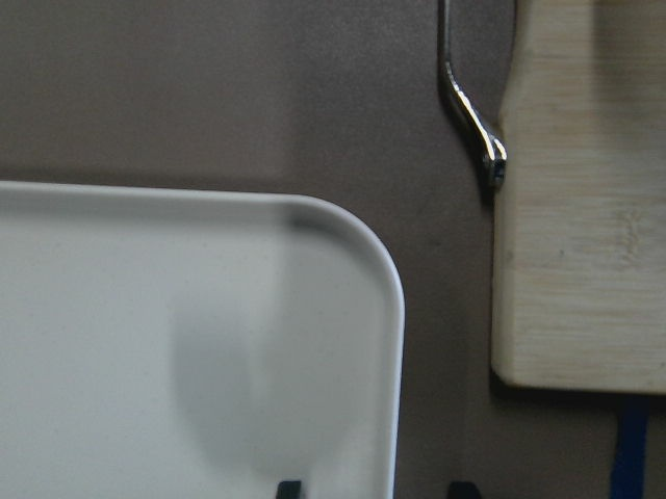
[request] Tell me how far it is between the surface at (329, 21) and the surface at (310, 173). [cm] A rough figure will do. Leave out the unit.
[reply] 5
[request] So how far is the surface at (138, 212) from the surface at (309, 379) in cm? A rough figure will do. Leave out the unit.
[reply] 8
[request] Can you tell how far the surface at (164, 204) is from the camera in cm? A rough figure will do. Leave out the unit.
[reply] 16
